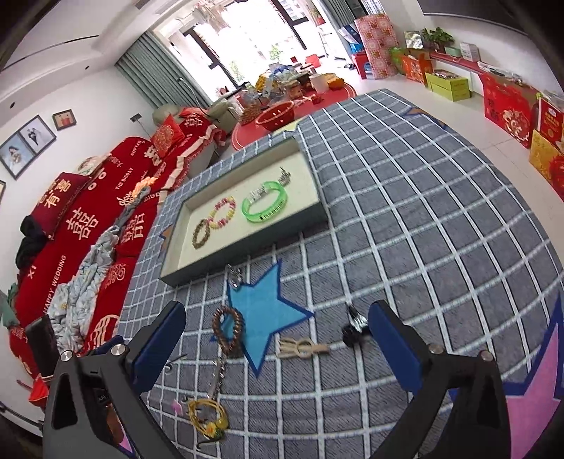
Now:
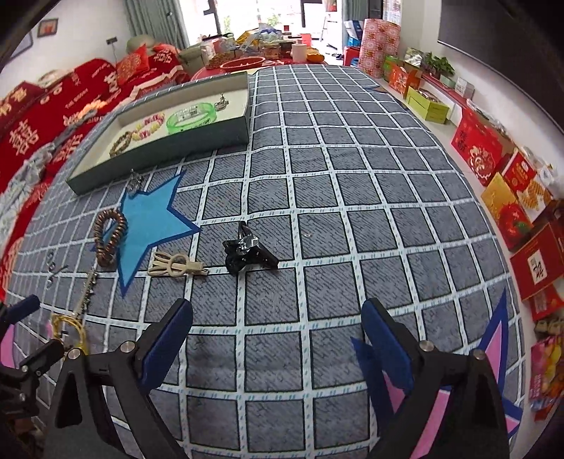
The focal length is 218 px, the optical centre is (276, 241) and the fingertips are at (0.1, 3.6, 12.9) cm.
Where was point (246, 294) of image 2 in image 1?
[363, 359]
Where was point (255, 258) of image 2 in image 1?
[365, 332]
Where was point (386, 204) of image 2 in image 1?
[456, 252]
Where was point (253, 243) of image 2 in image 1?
[363, 323]
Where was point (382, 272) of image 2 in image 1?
[459, 316]
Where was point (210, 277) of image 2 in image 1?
[332, 352]
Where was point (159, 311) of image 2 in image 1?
[294, 384]
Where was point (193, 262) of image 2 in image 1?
[317, 343]
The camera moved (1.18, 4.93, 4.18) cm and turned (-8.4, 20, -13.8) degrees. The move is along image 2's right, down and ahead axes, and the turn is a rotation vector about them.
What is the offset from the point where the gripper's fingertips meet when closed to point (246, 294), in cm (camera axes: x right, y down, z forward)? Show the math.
Same point in image 1: (363, 359)
Lens distortion: too large to triangulate
Estimated depth ≈ 13.8 cm
Right of the camera = (x - centre x) · depth / focal length = (246 - 276) · 13.8 / 218 = -1.9 cm
Down from the camera = (y - centre y) · depth / focal length = (294 - 241) · 13.8 / 218 = 3.4 cm
Offset = (right, down, depth) - fingertips = (-1.9, 3.4, 13.8) - (0.1, 3.6, 12.9) = (-2.0, -0.2, 0.9) cm
If I closed now, would that point be between the fingertips? maybe
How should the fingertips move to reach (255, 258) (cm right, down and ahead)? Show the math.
Same point in image 1: (365, 332)
Lens distortion: too large to triangulate
Estimated depth ≈ 14.3 cm
Right of the camera = (x - centre x) · depth / focal length = (255 - 276) · 14.3 / 218 = -1.4 cm
Down from the camera = (y - centre y) · depth / focal length = (258 - 241) · 14.3 / 218 = 1.1 cm
Offset = (right, down, depth) - fingertips = (-1.4, 1.1, 14.3) - (0.1, 3.6, 12.9) = (-1.5, -2.5, 1.4) cm
If I closed now, would that point be between the fingertips? no
